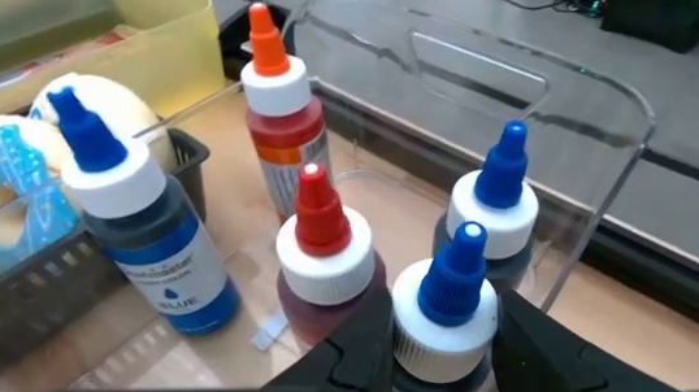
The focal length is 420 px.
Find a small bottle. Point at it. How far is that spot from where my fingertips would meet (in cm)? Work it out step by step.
Where the fingertips would meet: at (445, 307), depth ≈ 10.9 cm
Small bottle: at (140, 221), depth ≈ 14.9 cm
Forward = object depth − fingertip depth = 14.9 − 10.9 = 4.0 cm
Right of the fingertips ≈ -10.4 cm
Down from the fingertips ≈ -2.3 cm
Total distance = √(forward² + right² + down²) = √(4.0² + (-10.4)² + (-2.3)²) = 11.4 cm
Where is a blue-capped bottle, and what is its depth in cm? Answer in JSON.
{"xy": [444, 297], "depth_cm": 9.1}
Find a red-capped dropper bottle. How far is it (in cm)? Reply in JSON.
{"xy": [331, 271], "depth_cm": 12.4}
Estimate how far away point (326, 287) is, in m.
0.127
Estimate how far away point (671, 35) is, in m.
2.018
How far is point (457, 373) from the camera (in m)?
0.099
